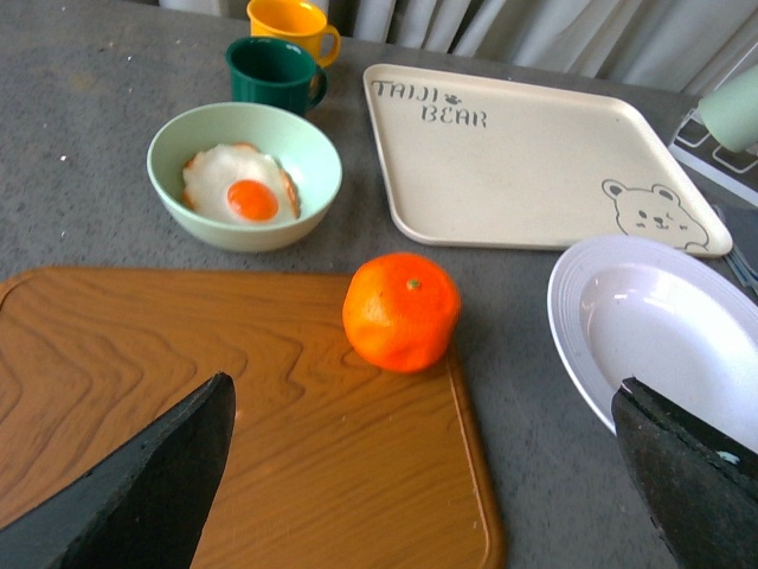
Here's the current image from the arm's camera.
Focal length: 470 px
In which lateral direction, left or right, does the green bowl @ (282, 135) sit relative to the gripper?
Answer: That's left.
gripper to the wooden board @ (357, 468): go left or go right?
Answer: Left, as far as I can tell.
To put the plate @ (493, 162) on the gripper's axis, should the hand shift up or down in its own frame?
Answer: In the tool frame, pointing straight at the plate @ (493, 162) requires the gripper to move down.
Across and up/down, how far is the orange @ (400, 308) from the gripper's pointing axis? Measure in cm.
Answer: Aligning the claw with the orange @ (400, 308) in the end effector's frame takes 0.4 cm right and 7.3 cm down.
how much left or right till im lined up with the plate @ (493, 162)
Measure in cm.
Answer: For the plate @ (493, 162): 10.9 cm right.
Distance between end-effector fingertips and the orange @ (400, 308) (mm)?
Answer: Around 165 mm, I'd say.
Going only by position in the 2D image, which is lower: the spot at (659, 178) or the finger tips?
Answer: In the 2D image, the finger tips appear lower than the spot at (659, 178).
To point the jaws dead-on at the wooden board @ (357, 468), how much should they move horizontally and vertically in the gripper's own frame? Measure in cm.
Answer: Move the gripper 2.1 cm left and 15.0 cm down.
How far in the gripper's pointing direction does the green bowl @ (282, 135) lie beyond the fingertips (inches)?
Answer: 12.1 in in the pointing direction.
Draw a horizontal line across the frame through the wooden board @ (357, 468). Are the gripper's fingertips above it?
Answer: Yes.
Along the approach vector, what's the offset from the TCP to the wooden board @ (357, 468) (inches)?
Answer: 4.0 in more.
